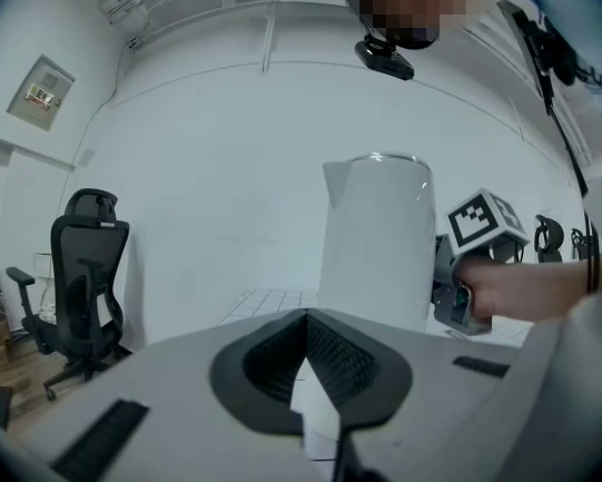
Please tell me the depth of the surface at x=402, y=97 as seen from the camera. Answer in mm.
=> 726 mm, roughly.
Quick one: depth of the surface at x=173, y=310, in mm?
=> I'd say 756 mm.
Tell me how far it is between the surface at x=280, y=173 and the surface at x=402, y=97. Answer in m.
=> I'd say 0.916 m.
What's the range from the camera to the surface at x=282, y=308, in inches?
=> Looks like 20.4 in.
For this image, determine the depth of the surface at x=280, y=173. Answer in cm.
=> Roughly 74.3 cm from the viewpoint.
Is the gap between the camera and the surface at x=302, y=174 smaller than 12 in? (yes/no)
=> no
